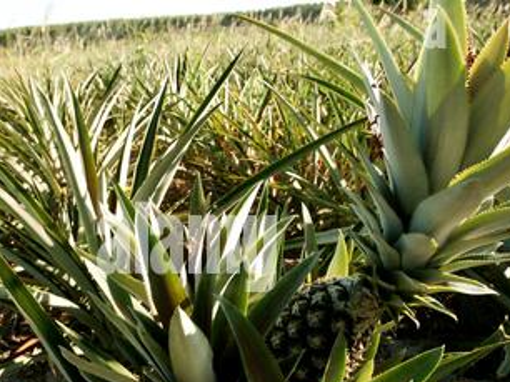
How far away from the viewer does the unripe green pineapple @ <322, 329> sit?
A. 0.68 m
B. 0.08 m
C. 0.33 m
D. 0.16 m
A. 0.68 m
the depth at the spot at pixel <462, 152>?
A. 1.11 m
B. 0.62 m
C. 0.35 m
D. 0.20 m
B. 0.62 m
What's the camera depth reading for the spot at pixel <305, 372>?
A. 0.71 m
B. 1.35 m
C. 0.38 m
D. 0.20 m
A. 0.71 m
Give me the depth of the spot at pixel <415, 284>.
A. 0.63 m
B. 0.39 m
C. 1.03 m
D. 0.24 m
A. 0.63 m
What's the camera depth reading for the spot at pixel <429, 217>?
A. 0.62 m
B. 1.91 m
C. 1.09 m
A. 0.62 m
The unripe green pineapple @ <322, 329> to the spot at pixel <462, 152>, how far?
A. 0.37 m
B. 0.61 m
C. 0.23 m
C. 0.23 m
In the actual world, the spot at pixel <305, 372> is how far from the spot at pixel <429, 217>?
A. 0.15 m
B. 0.22 m
B. 0.22 m
